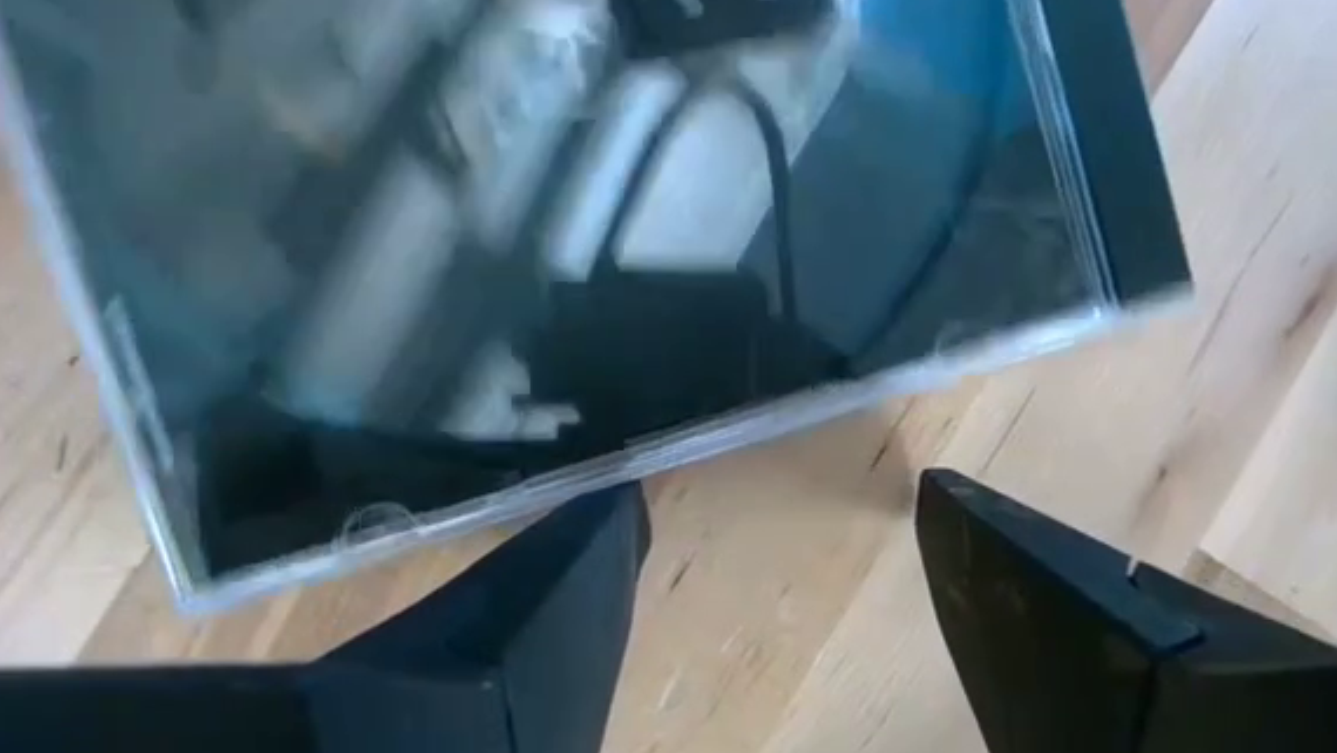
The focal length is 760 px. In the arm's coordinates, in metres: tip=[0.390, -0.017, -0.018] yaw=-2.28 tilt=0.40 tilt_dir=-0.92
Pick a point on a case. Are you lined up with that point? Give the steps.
Case: at (585, 226)
Spot straight below the gripper: (786, 497)
Error right in the image ~ -0.028 m
Error up in the image ~ 0.037 m
Image right, in the arm's axes = (cos(yaw), sin(yaw)) = (cos(-2.28), sin(-2.28)) = (-0.651, -0.759)
Image up, in the arm's axes = (-sin(yaw), cos(yaw)) = (0.759, -0.651)
Move = error right * image right + error up * image up = -0.028 * (-0.651, -0.759) + 0.037 * (0.759, -0.651) = (0.046, -0.003) m
New position = tip + move = (0.390, -0.017) + (0.046, -0.003) = (0.436, -0.020) m
Length of the move = sqrt(0.046**2 + (-0.003)**2) = 0.046 m
Lined up (within 0.02 m)? 0.046 >= 0.02, so no
